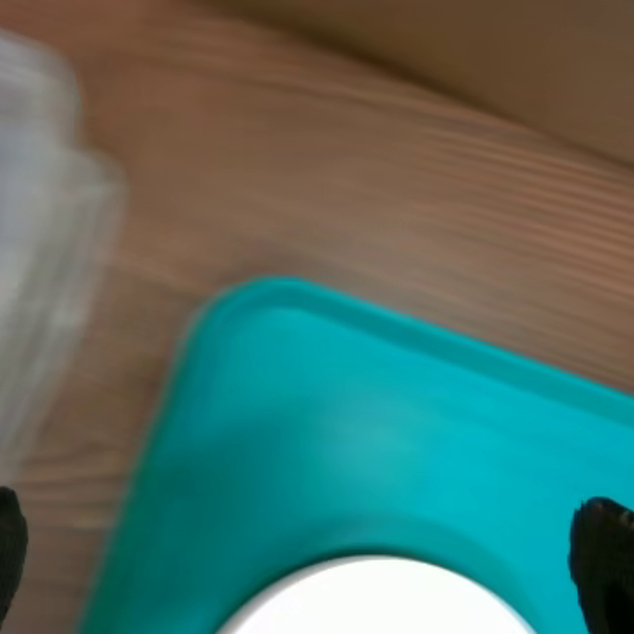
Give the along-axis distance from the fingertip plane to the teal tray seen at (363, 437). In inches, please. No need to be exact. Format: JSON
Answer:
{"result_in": 7}
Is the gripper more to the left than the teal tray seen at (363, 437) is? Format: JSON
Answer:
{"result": true}
